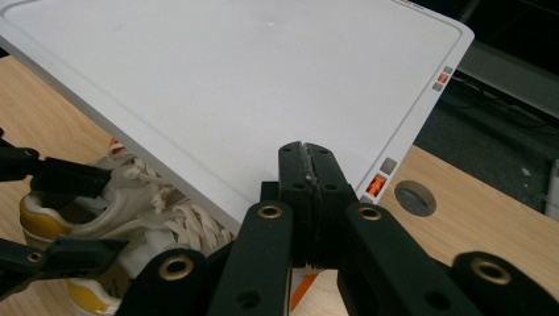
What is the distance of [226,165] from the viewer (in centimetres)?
11.9

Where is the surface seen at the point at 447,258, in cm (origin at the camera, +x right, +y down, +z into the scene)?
(17.2, 10.3, 29.1)

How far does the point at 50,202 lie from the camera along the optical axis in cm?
19.1

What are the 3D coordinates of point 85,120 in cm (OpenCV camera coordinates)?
(-23.1, -4.5, 33.9)

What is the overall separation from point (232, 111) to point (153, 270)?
0.10 meters

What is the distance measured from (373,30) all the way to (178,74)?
15.0cm

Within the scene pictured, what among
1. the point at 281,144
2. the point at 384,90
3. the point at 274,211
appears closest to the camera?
the point at 274,211

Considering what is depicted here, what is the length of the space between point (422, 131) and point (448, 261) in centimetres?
122.7

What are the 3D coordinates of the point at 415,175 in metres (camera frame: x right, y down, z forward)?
(0.171, 0.023, 0.356)

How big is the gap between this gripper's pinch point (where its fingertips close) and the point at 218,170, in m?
0.03

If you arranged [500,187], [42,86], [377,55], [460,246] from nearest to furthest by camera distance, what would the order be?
[377,55] < [460,246] < [42,86] < [500,187]

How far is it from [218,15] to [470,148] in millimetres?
1485

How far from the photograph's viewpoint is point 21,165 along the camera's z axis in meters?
0.16

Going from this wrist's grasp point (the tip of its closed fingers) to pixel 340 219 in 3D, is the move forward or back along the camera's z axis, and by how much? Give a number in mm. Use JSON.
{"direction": "back", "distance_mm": 39}

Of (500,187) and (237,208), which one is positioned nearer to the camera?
(237,208)

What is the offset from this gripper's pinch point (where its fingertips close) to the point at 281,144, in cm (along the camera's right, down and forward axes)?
(-0.8, -1.3, 1.8)

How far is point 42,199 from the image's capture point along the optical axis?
0.19 meters

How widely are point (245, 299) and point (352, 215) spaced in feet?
0.11

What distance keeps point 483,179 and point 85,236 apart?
145.0 centimetres

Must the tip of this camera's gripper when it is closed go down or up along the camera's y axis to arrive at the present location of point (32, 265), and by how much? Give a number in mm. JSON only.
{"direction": "down", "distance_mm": 42}

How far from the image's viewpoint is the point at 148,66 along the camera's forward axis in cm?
15.3

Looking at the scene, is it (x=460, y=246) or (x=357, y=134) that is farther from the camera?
(x=460, y=246)

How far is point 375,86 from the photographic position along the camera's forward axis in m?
0.17

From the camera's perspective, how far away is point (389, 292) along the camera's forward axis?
49mm

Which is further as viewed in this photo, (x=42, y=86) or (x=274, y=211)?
(x=42, y=86)

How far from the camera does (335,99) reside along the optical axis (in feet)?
0.52

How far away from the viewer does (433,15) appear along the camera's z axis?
0.25 metres
